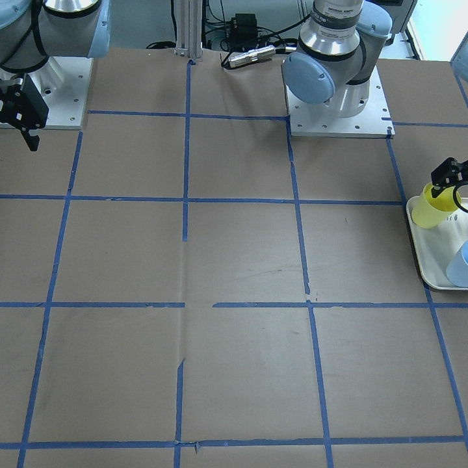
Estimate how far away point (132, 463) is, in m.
0.72
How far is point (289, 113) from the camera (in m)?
1.09
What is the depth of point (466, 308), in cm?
87.3
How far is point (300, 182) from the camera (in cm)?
100.3
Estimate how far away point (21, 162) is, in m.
0.99
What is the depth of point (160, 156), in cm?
102.7
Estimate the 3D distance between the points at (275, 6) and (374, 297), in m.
2.00
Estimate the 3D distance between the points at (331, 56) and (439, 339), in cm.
56.5
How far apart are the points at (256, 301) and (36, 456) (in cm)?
44.7
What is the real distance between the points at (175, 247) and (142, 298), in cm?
12.2
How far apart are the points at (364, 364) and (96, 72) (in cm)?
93.1
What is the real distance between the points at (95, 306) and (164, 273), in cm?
14.2
